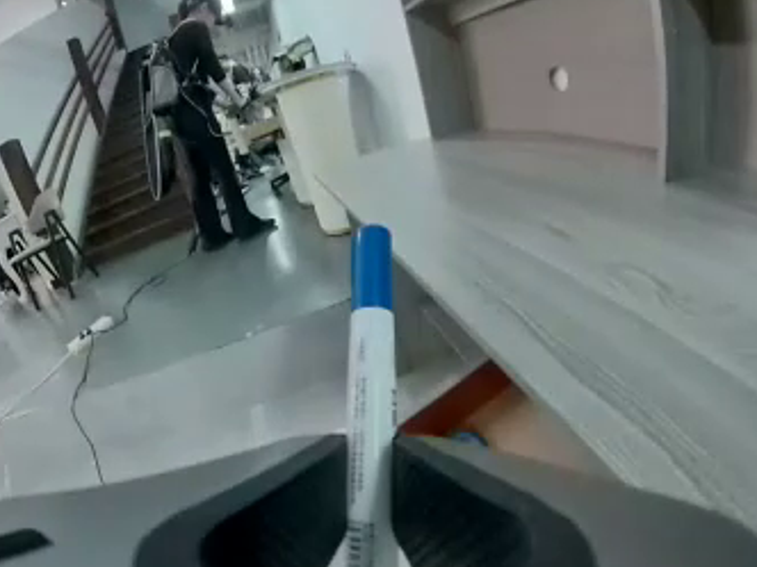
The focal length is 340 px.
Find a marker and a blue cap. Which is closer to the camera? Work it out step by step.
Marker: pixel (365, 456), depth ~ 9.9 cm
Blue cap: pixel (372, 242), depth ~ 12.3 cm
Depths: 9.9 < 12.3
Closer to the camera: marker
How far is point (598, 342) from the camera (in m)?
0.14
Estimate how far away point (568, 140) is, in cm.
45.9
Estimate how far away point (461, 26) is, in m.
0.58
